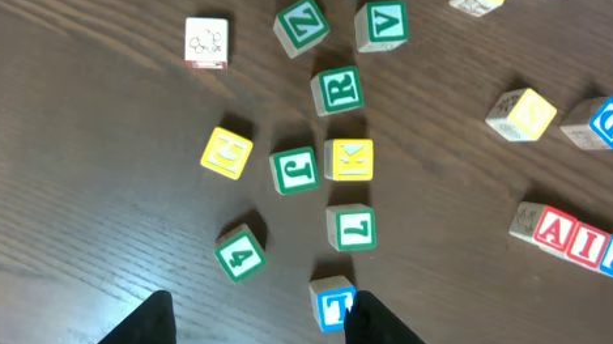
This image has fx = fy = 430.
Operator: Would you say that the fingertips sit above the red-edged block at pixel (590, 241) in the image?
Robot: no
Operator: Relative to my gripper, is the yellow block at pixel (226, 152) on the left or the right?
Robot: left
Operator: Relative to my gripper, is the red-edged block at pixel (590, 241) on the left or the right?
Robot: right
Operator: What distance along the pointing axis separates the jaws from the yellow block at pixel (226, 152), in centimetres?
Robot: 20.9 centimetres
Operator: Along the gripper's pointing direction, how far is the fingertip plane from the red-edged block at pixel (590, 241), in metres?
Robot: 0.198 metres
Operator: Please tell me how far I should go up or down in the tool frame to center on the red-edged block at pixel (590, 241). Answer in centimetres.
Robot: down: 12.5 centimetres
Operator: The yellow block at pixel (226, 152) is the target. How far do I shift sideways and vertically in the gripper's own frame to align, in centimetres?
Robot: left: 2.2 centimetres and down: 5.5 centimetres
